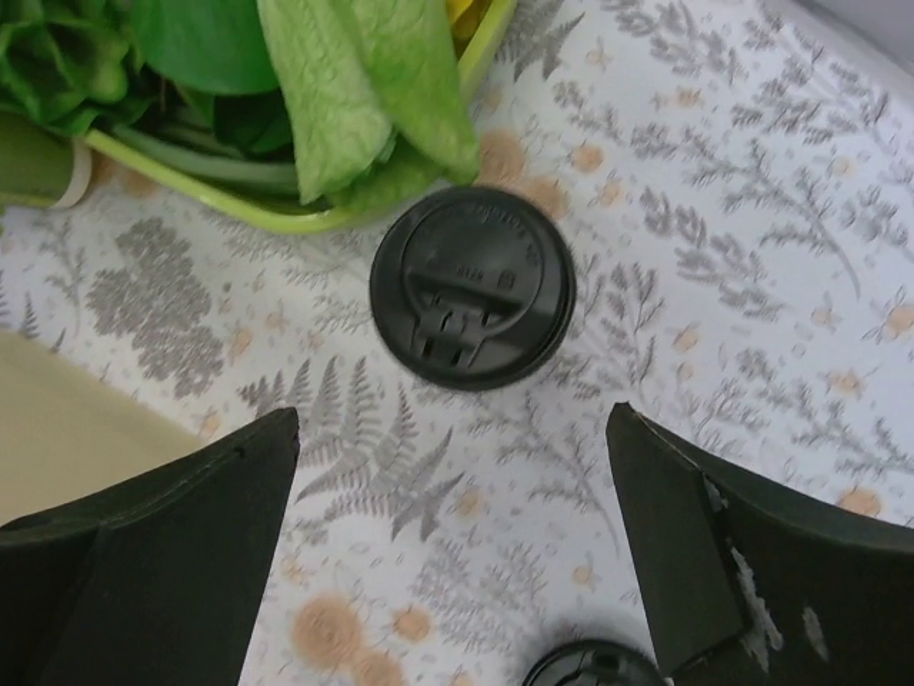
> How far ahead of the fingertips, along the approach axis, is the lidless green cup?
0.239 meters.
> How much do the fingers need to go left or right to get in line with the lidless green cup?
Left: 0.267 meters.
